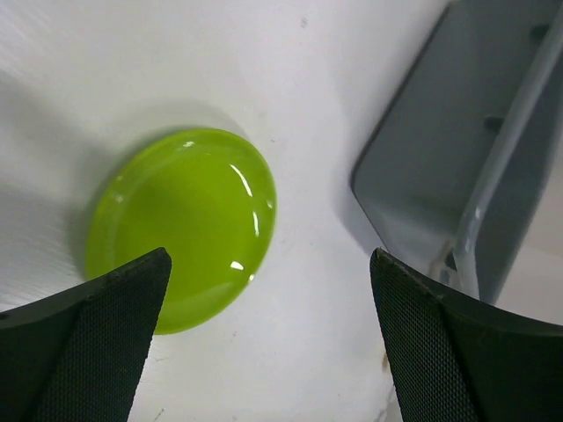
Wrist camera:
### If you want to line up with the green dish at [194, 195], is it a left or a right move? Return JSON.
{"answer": "left"}

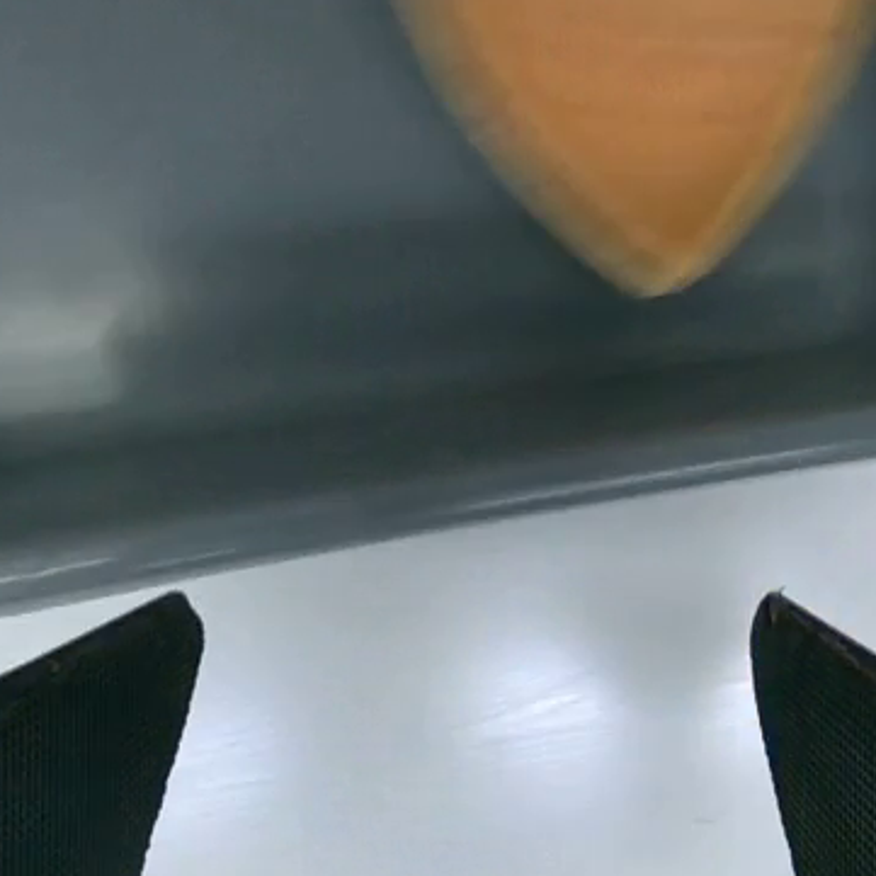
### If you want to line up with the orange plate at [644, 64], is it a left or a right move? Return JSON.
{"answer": "right"}

